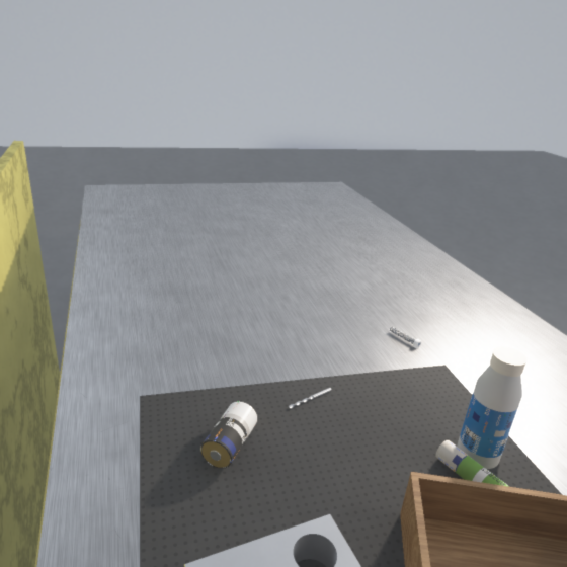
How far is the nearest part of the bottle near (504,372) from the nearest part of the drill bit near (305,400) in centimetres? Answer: 14.8
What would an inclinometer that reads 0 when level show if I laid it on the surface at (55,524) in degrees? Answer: 0
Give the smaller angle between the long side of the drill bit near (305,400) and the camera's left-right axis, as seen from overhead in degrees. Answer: 36
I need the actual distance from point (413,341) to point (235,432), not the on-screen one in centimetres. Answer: 31.5
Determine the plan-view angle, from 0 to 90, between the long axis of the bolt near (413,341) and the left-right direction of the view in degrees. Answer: 51
